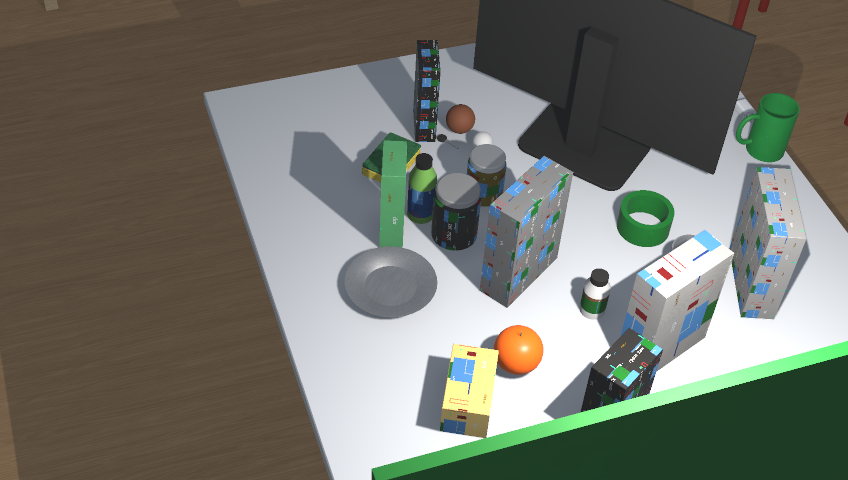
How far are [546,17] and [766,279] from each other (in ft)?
2.00

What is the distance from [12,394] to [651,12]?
1.66 m

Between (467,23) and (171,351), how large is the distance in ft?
4.79

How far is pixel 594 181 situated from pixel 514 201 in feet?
1.24

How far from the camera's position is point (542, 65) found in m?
2.33

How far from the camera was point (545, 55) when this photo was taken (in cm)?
231.3

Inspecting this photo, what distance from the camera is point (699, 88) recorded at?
7.097ft

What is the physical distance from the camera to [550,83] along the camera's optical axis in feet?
7.71

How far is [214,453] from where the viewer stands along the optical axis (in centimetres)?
273.9

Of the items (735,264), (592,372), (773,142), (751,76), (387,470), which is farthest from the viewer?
(751,76)

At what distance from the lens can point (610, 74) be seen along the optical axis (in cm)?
224.3

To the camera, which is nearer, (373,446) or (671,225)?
(373,446)

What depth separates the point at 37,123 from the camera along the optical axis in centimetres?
341.5

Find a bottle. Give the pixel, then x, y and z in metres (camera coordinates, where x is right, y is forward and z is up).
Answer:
(421, 189), at (-0.004, 2.187, 0.088)

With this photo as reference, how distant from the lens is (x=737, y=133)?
93.37 inches

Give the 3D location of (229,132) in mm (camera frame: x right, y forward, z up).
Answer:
(-372, 2390, 205)

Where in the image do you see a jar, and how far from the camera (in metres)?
(456,211), 2.134 metres

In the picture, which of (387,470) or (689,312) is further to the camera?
(689,312)

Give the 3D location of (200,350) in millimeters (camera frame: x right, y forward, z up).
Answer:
(-523, 2925, -258)
